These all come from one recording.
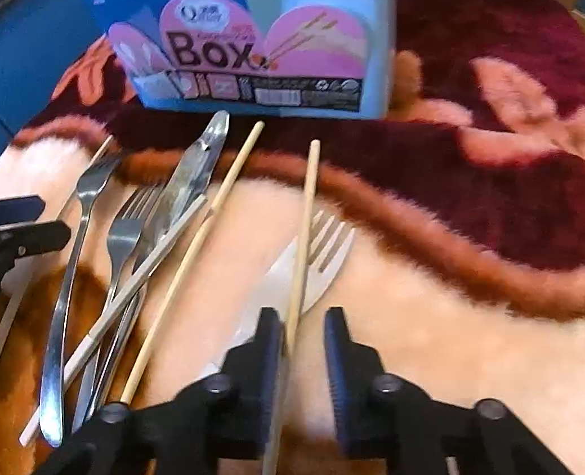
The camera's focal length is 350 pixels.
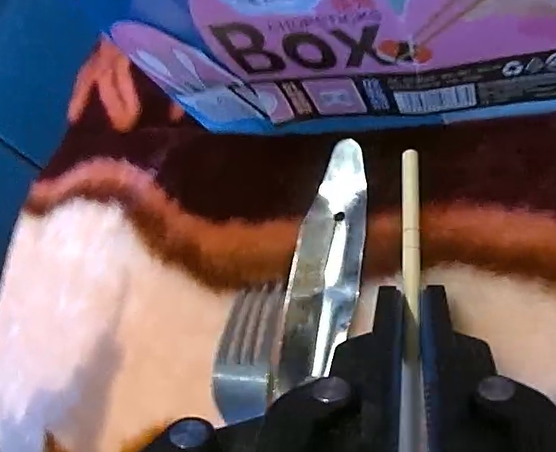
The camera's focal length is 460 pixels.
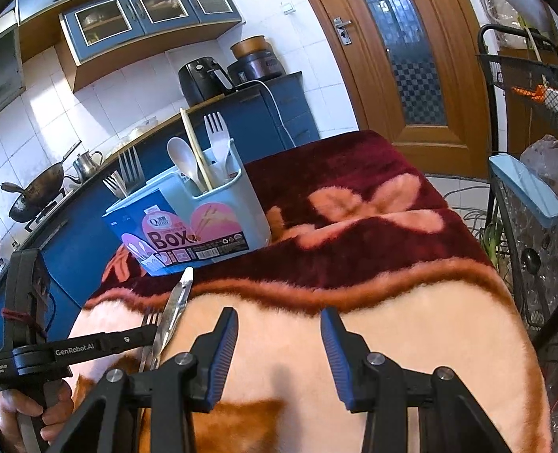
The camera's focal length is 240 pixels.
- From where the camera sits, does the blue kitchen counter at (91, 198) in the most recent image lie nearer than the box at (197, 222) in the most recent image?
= no
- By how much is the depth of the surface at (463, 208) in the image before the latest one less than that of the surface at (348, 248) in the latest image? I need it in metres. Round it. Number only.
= 0.08
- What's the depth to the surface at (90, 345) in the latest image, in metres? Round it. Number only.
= 0.11
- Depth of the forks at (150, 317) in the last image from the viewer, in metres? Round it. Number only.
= 0.23
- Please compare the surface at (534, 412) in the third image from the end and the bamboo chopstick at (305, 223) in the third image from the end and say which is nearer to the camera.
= surface at (534, 412) in the third image from the end
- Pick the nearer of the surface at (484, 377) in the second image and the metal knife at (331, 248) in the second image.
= surface at (484, 377) in the second image
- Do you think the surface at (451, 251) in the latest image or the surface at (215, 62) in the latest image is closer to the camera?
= surface at (451, 251) in the latest image
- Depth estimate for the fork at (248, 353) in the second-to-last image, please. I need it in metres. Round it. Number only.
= 0.15
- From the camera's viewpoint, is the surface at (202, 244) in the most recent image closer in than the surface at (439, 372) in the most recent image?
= no
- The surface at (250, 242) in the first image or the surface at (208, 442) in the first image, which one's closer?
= surface at (208, 442) in the first image
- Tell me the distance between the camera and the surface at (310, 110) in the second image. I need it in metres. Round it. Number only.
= 0.16
